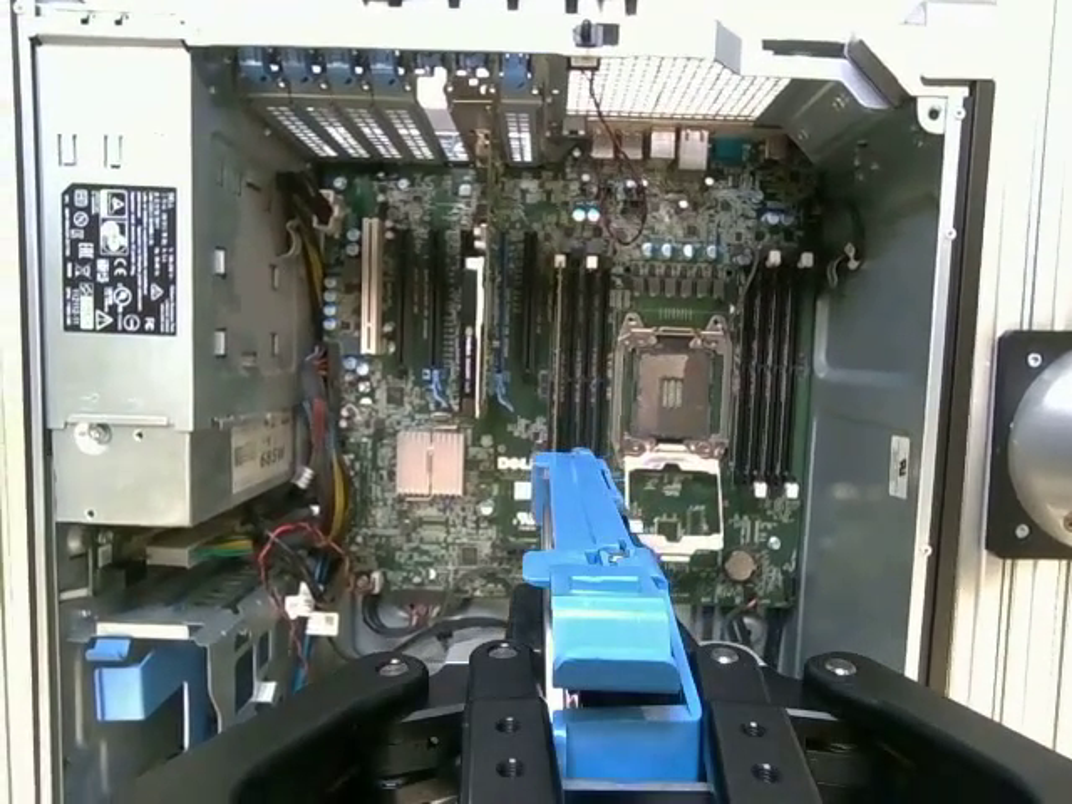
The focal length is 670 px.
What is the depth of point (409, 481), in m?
0.444
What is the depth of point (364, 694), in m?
0.100
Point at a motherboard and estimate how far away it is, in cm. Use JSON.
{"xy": [578, 302], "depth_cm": 43.6}
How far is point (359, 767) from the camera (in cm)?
10.1
